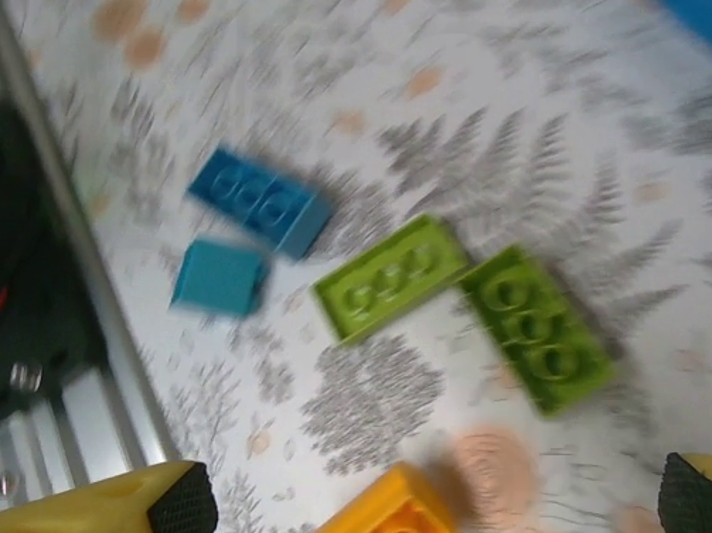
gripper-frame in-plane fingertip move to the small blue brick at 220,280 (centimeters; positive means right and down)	(-10, 4)
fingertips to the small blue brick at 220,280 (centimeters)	19
